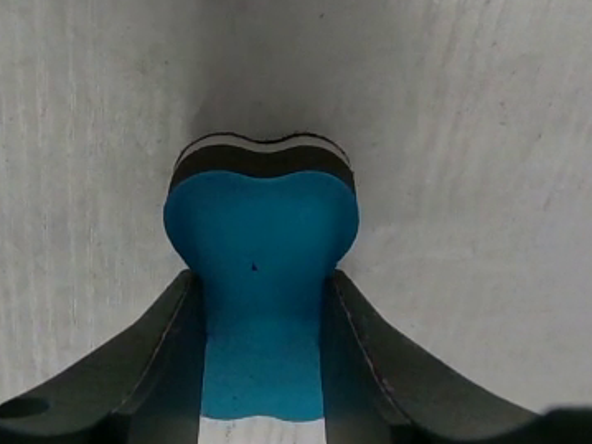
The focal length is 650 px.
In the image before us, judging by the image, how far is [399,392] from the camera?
3.12 inches

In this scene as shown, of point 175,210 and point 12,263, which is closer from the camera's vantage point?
point 175,210

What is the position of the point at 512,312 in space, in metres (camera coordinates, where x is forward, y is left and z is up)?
(0.180, -0.059, -0.025)

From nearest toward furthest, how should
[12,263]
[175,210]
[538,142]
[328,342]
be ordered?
[328,342] → [175,210] → [538,142] → [12,263]

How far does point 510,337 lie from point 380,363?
10.7cm

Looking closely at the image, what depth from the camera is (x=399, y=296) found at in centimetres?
17.7

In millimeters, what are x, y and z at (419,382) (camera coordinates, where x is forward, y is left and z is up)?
(84, -16, -21)

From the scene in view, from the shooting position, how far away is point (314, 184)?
13.0 cm

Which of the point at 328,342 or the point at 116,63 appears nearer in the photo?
the point at 328,342

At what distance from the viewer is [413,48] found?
14.3 cm

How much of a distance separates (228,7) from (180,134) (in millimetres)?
33

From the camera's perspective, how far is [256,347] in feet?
0.498

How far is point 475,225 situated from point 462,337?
0.038 meters

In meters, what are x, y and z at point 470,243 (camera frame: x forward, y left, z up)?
(0.168, -0.045, -0.005)

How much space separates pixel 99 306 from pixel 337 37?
3.95 inches

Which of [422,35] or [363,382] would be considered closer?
[363,382]

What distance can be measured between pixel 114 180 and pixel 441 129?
3.19 inches

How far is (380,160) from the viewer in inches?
6.14

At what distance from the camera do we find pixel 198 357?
11.0 centimetres

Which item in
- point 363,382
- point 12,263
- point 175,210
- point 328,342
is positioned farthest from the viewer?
point 12,263

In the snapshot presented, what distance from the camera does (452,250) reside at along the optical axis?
0.169 meters

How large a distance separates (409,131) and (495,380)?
86mm

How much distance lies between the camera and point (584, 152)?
154 mm
